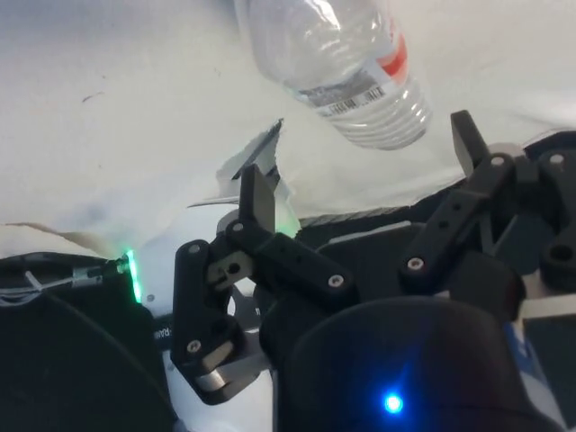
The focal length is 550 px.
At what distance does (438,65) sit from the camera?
409 millimetres

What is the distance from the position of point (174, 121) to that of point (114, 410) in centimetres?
56.7

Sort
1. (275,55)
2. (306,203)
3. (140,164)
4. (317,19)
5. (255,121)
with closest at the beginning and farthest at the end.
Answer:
(317,19)
(275,55)
(255,121)
(140,164)
(306,203)

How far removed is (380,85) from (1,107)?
22.3cm

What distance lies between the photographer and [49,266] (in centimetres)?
68.4

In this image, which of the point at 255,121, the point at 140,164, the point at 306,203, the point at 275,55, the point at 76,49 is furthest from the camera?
the point at 306,203

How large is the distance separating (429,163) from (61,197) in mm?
422

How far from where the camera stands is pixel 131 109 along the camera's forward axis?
36.5 cm

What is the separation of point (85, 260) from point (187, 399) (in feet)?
0.751

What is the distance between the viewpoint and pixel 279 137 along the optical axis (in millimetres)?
469

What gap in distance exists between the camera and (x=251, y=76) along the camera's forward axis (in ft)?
1.176

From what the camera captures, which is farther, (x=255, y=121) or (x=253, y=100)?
(x=255, y=121)

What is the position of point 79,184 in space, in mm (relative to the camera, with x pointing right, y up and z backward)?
(-185, 37, -483)

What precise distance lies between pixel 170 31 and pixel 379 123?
0.124m

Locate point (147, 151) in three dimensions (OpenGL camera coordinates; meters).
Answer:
(-0.115, 0.060, -0.443)

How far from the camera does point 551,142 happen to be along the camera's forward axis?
0.749 m

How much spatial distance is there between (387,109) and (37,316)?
713 mm

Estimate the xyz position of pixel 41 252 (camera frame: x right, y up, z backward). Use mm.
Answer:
(-284, -30, -631)

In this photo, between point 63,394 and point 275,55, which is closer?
point 275,55

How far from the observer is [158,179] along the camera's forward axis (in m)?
0.505

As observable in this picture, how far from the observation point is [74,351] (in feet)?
2.696

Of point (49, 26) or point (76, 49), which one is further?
point (76, 49)

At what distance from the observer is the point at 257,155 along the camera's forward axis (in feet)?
1.715
